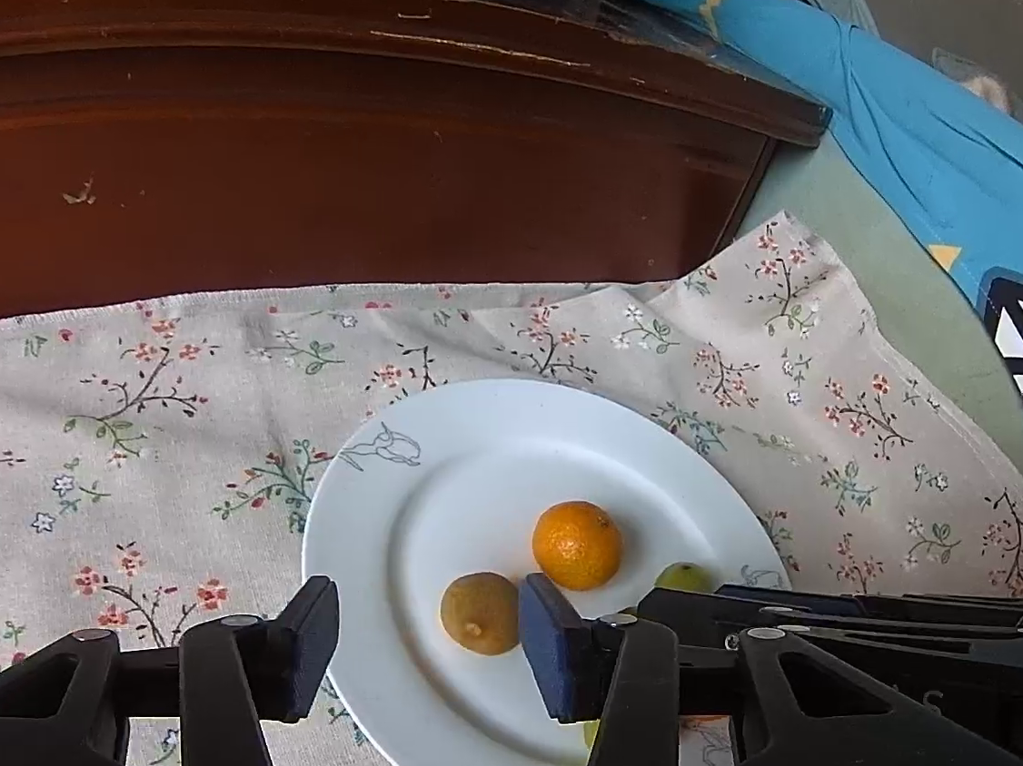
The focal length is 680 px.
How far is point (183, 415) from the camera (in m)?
0.267
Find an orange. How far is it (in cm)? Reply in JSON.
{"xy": [574, 540], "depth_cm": 23.6}
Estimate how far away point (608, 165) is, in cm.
32.7
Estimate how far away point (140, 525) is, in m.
0.229
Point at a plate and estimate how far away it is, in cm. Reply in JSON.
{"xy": [438, 491], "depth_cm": 26.4}
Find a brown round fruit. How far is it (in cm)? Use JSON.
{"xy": [478, 605], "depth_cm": 21.7}
